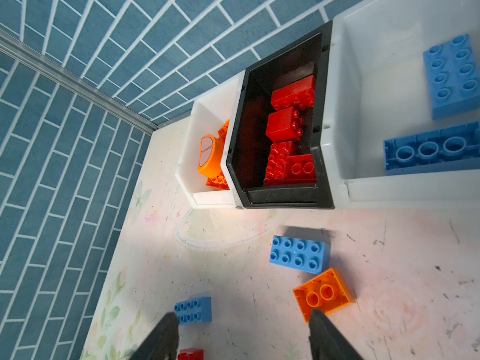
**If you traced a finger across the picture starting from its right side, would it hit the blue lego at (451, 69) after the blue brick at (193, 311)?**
no

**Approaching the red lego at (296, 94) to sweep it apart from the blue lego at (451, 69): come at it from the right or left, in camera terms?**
right

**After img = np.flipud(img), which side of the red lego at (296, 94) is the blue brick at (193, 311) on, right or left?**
left

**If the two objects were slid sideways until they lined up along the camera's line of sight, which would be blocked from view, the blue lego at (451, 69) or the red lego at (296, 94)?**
the red lego

